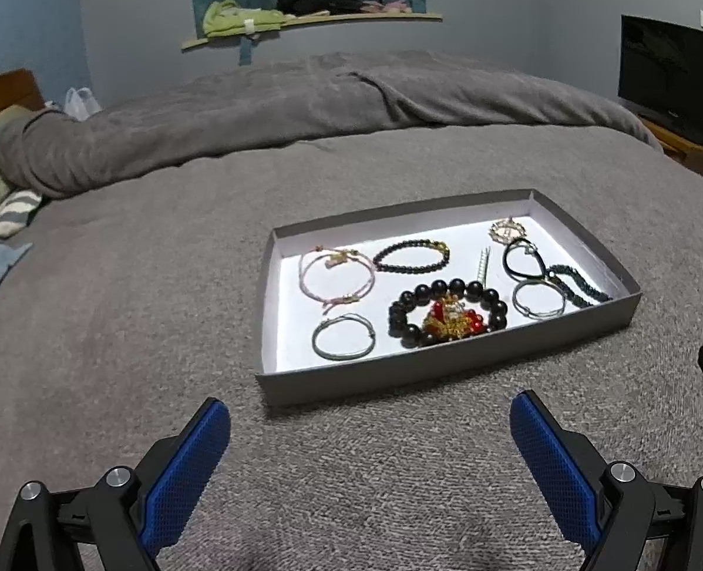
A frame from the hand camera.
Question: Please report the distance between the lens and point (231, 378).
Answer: It's about 25.4 cm away.

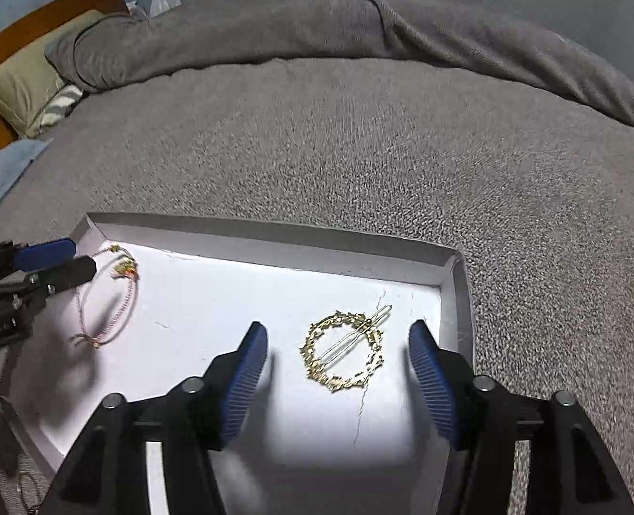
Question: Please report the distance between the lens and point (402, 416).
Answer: It's about 11.6 cm away.

